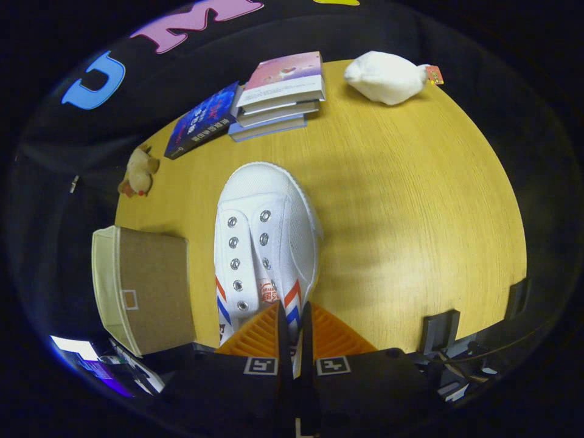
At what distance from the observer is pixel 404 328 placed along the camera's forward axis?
0.686 feet

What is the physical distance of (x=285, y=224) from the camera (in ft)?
0.433

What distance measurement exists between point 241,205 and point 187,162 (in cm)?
43.4

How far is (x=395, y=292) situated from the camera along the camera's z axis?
23.1cm

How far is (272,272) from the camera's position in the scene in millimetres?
130

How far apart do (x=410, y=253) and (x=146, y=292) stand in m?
0.428

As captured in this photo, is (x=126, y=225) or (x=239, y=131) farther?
(x=126, y=225)

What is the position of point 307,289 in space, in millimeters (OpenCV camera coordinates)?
(11, 58, 135)

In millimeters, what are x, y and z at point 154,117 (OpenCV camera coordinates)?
(-582, -497, 581)

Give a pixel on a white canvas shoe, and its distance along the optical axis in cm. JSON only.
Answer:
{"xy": [265, 239], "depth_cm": 13.3}

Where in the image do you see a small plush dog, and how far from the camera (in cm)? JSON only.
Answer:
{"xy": [138, 172], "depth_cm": 47.8}

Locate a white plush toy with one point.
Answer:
(386, 76)

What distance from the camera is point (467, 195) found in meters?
0.217

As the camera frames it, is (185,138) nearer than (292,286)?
No

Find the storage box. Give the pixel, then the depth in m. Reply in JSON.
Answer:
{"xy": [146, 289], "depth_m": 0.258}

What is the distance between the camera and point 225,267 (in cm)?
13.8

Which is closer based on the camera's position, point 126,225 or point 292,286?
point 292,286

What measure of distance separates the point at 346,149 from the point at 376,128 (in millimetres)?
78

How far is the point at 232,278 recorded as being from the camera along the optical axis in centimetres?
13.4

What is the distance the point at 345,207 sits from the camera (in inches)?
11.32

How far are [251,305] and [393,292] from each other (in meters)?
0.203
